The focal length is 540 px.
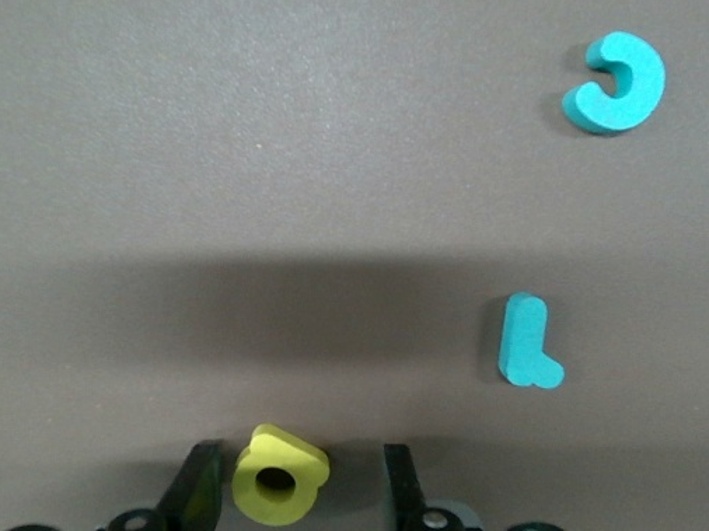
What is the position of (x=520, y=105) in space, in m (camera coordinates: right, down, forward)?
(0.045, -0.044, 0.150)

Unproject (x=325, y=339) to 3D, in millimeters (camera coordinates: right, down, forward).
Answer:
(-8, 21, 153)

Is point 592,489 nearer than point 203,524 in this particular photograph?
No

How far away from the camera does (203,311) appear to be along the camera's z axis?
15.0 centimetres

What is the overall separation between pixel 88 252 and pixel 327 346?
2.77 inches

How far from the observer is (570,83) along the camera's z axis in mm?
150

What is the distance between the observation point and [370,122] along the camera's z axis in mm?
147

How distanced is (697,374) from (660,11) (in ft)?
0.341

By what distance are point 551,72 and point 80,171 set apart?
13.0cm

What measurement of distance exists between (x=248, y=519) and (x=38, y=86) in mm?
134

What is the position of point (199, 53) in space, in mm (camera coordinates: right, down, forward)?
(-41, -56, 142)

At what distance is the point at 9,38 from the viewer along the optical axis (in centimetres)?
13.7

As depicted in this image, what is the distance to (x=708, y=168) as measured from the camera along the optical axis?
6.15 inches

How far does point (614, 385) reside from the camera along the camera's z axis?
0.162 meters

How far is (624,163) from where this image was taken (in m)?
0.154

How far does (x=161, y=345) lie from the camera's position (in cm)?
15.0

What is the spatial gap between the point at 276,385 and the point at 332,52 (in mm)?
93

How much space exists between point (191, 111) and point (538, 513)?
0.505 ft

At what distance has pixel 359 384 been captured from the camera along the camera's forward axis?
0.155 m
